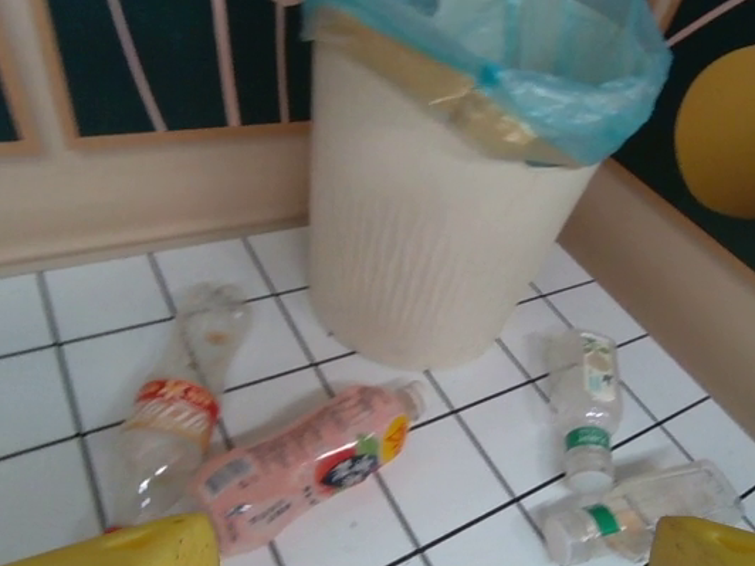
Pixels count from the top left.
Which side edge, right or left, could the red label near column 175, row 420 reach only after the longer sideways trip? Right.
If I drag the pink bottle near column 308, row 463 straight toward the red label near column 175, row 420, which way does it move in the image, left or right? Left.
Were this image turned on its side clockwise, would the pink bottle near column 308, row 463 be shown below or above the green-label bottle near column 583, row 404? Above.
